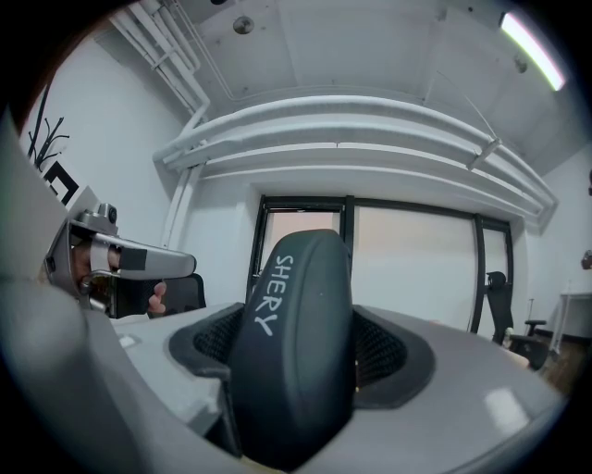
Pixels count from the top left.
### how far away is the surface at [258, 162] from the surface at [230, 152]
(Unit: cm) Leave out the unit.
29.6

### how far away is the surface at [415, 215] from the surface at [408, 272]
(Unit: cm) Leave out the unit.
59.4

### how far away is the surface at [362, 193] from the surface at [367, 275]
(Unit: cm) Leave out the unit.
76.4

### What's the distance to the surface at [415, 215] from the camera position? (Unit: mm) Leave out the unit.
1178

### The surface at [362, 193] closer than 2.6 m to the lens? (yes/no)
Yes

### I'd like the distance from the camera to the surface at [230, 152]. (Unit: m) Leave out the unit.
1.047

